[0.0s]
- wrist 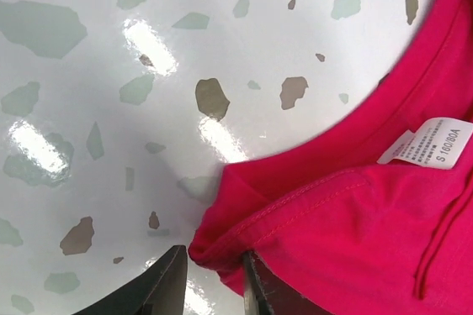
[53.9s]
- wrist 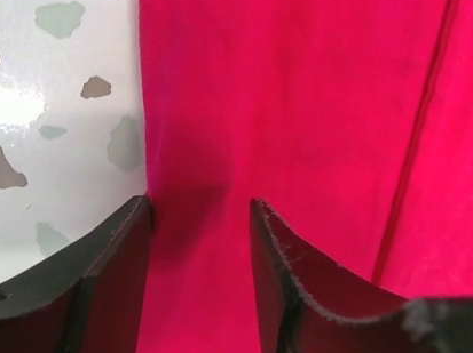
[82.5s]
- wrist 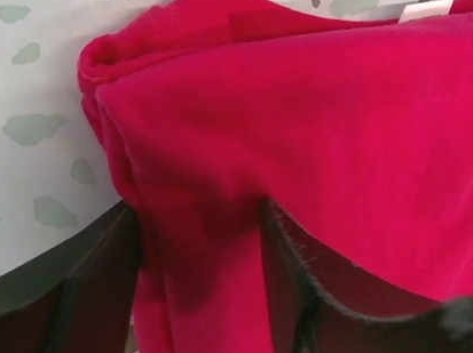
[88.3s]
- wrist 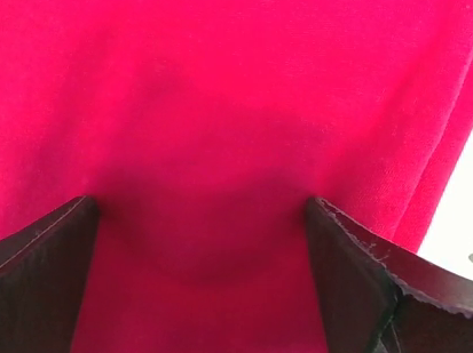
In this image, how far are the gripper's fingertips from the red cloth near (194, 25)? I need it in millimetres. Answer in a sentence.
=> Distance is 59 mm.
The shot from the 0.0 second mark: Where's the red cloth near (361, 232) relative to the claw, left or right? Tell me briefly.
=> Looks like right.
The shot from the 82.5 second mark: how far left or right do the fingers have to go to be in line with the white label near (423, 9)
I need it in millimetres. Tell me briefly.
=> 85 mm to the right, approximately.
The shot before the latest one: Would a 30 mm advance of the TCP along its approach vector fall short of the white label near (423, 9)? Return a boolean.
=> true
